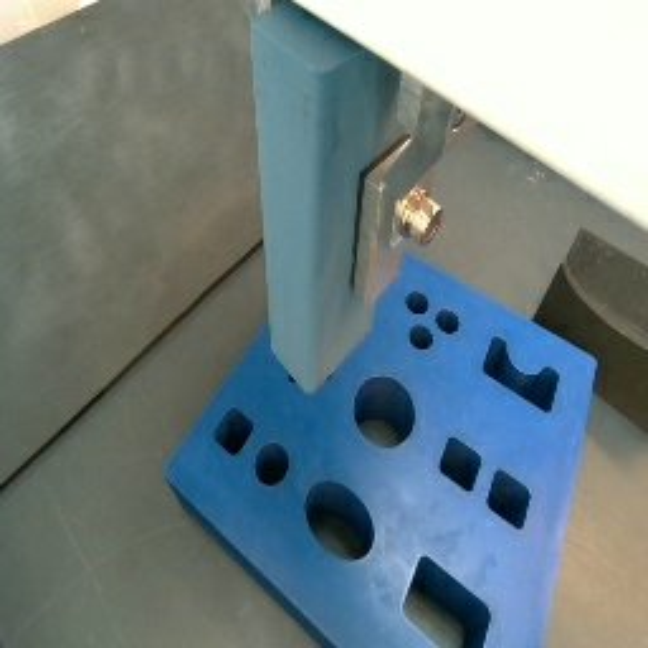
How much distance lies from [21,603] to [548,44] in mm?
360

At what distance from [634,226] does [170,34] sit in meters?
0.52

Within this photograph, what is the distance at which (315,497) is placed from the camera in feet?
0.87

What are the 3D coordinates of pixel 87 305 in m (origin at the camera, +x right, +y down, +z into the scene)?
(-0.193, -0.014, 0.331)

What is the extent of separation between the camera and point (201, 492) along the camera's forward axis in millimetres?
253

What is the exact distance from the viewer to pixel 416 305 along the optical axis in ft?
1.11

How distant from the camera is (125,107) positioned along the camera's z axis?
0.35 metres

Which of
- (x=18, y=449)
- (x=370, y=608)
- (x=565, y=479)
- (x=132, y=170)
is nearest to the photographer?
(x=370, y=608)

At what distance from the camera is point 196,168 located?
0.38 m

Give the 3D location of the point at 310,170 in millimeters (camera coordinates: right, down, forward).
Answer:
(-2, -31, 105)

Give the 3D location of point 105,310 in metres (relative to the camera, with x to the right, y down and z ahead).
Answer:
(-0.182, -0.011, 0.339)

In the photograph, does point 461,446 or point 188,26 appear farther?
point 188,26

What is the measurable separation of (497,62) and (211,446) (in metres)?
0.24

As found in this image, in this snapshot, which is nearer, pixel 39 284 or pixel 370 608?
pixel 370 608

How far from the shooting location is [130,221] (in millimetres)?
350

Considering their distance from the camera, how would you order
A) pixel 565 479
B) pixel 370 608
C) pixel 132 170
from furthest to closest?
pixel 132 170
pixel 565 479
pixel 370 608

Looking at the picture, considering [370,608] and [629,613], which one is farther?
[629,613]

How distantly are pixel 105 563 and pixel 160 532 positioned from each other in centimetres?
3.9

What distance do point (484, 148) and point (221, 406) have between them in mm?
432

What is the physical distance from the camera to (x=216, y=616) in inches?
10.36

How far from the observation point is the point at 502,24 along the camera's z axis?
6.8 cm

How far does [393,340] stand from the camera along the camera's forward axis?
308 mm

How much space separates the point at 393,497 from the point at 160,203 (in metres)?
0.28
